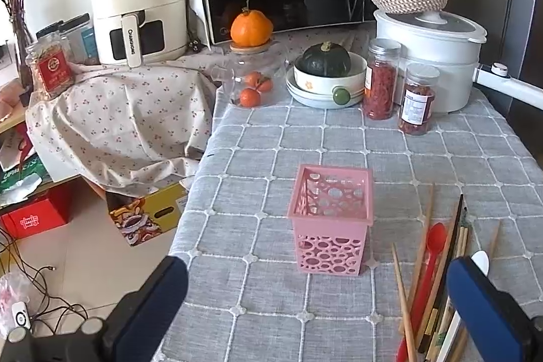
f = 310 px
If you counted objects on each side of the photo's vertical midline, which side's count, right or left, would leave out the red spoon located at x=436, y=236? -> left
If the red spoon located at x=436, y=236 is ranked as less distant from the camera than the squash located at x=328, y=58, is that ranking correct or wrong? -> correct
If the robot visits the squash located at x=328, y=58 first and then the red spoon located at x=436, y=236, which way does it travel between them, right or left? -> right
For which would a laser rangefinder at the camera measure a shorter light flight time: the squash located at x=328, y=58 or the red spoon located at x=436, y=236? -> the red spoon
